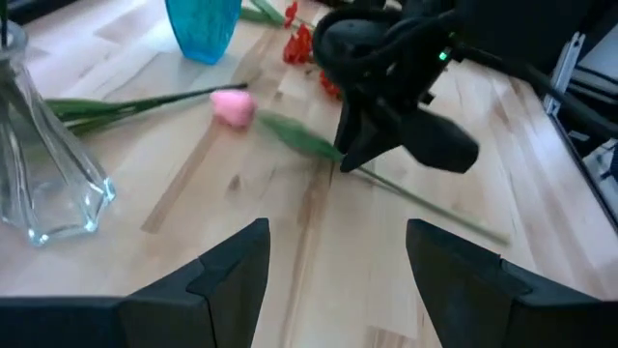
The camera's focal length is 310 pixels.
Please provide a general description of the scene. The view shows a wooden tabletop on which cut flowers have been laid, with glass vessels standing nearby. A black robotic gripper reaches in from the upper right toward one of the stems. Two dark gripper fingers are also visible at the bottom edge of the image.
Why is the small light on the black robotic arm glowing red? The light is green, not red.
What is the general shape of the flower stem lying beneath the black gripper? Long and thin
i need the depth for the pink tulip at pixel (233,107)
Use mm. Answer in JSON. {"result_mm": 300}
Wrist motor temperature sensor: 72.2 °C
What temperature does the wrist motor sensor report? 72.2 °C
